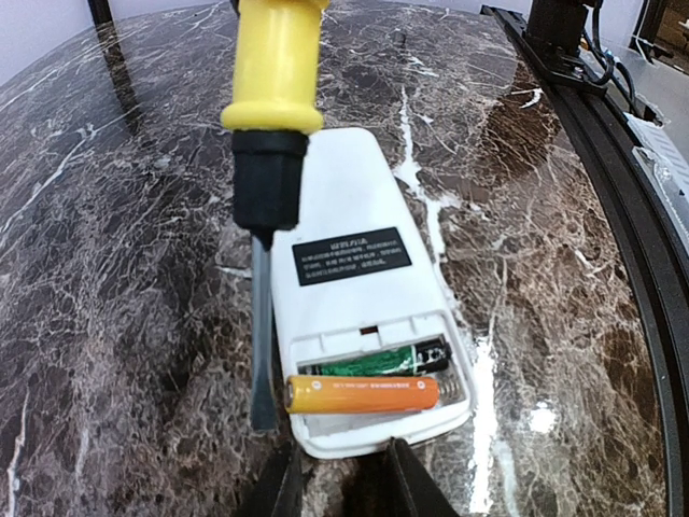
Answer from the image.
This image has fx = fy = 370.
The actual distance between the black frame rail at pixel x=654, y=255 and the black label at pixel x=369, y=252 is close to 6.2 in.
At full length, the black label at pixel x=369, y=252 measures close to 1.4 in.
The depth of the black label at pixel x=369, y=252 is 4.8 in.
